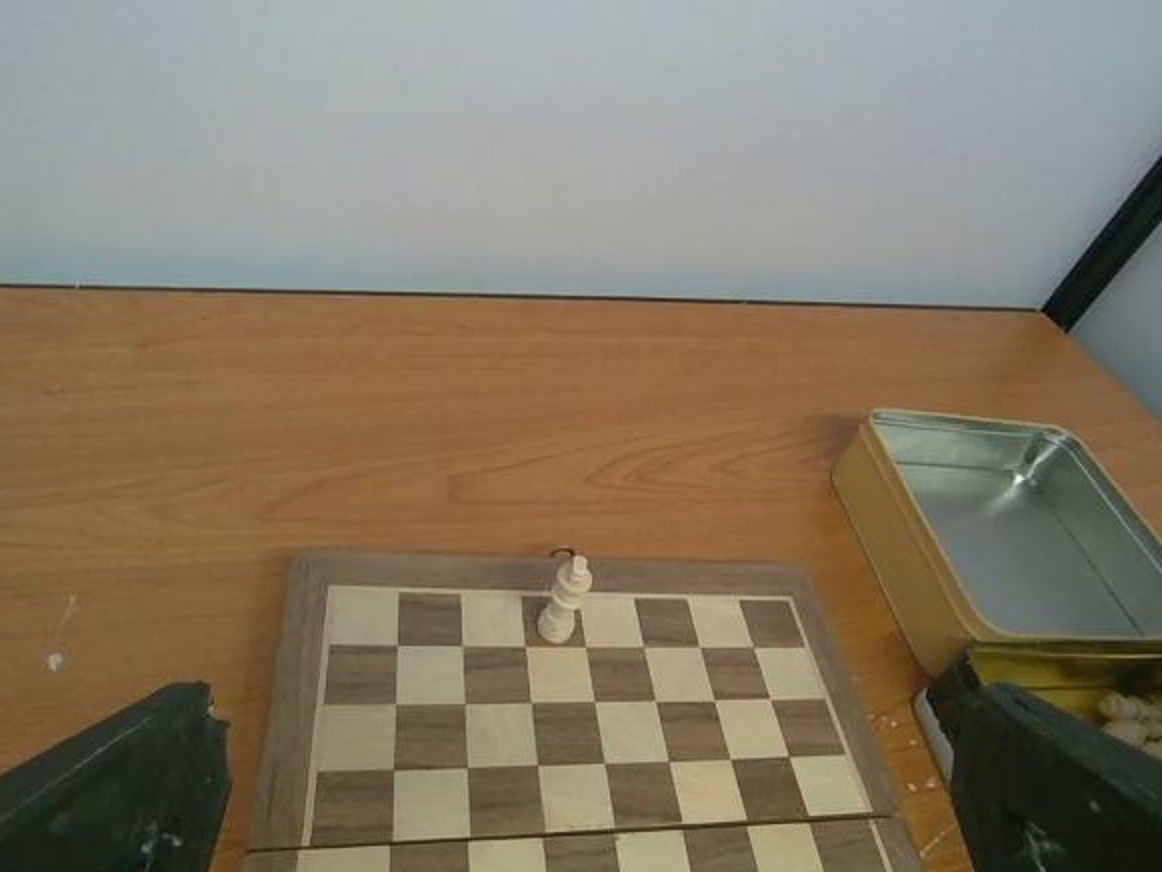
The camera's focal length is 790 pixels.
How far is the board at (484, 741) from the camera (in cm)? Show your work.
Actual span ~ 28.3 cm
Endpoints: (267, 741), (871, 741)
Span in the image = 871 - 267 = 604 px
Distance from the camera = focal length * actual span / span in the image = 790 * 28.3 / 604 = 37.0 cm
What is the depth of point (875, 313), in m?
0.76
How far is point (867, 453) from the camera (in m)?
0.52
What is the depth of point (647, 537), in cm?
48.3
